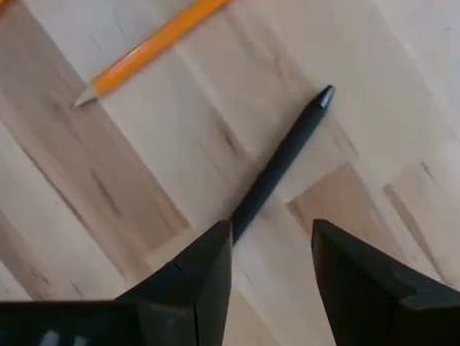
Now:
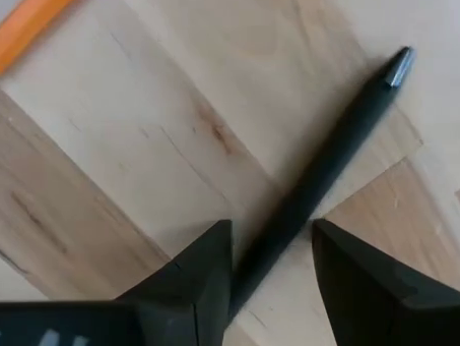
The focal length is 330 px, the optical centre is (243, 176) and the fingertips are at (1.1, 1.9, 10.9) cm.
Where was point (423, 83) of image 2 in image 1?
[348, 110]
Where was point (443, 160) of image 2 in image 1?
[371, 164]
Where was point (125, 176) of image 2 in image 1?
[167, 163]
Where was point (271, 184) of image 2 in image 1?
[253, 167]
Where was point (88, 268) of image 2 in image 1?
[133, 228]
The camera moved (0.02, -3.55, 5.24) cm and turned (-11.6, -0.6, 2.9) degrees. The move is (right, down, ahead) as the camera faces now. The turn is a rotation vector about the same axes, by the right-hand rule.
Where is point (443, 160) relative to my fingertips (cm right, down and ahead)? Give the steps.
Match in image 1: (371, 164)
Lens distortion: small
With the camera's turn undone = (371, 164) rotated by (11.6, 0.6, -2.9) degrees = (376, 89)
Disparity in y = 89 − 160 = -71 px
Pixels from centre = 89 − 176 = -87 px
Depth = (focal length × move down − pixels from centre × move ahead) / disparity = (330 × (-3.55) − (-87) × 5.24) / (-71) = (-1171.5 − (-455.88)) / (-71) = -715.62 / (-71) = 10.1 cm
Right of the camera = (x − centre x) × depth / focal length = (443 − 243) × 10.1 / 330 = 6.1 cm
Down from the camera = (y − centre y) × depth / focal length = (160 − 176) × 10.1 / 330 = -0.5 cm
Offset = (right, down, depth) − fingertips = (6.1, -0.5, 10.1) − (1.1, 1.9, 10.9) = (5.0, -2.4, -0.8) cm
Between the fingers? no
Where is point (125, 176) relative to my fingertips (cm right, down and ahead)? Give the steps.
Match in image 1: (167, 163)
Lens distortion: small
With the camera's turn undone = (167, 163) rotated by (11.6, 0.6, -2.9) degrees = (166, 99)
Disparity in y = 99 − 176 = -77 px
Pixels from centre = 99 − 176 = -77 px
Depth = (focal length × move down − pixels from centre × move ahead) / disparity = (330 × (-3.55) − (-77) × 5.24) / (-77) = (-1171.5 − (-403.48)) / (-77) = -768.02 / (-77) = 10.0 cm
Right of the camera = (x − centre x) × depth / focal length = (125 − 243) × 10.0 / 330 = -3.6 cm
Down from the camera = (y − centre y) × depth / focal length = (176 − 176) × 10.0 / 330 = 0.0 cm
Offset = (right, down, depth) − fingertips = (-3.6, 0.0, 10.0) − (1.1, 1.9, 10.9) = (-4.7, -1.9, -0.9) cm
Between the fingers? no
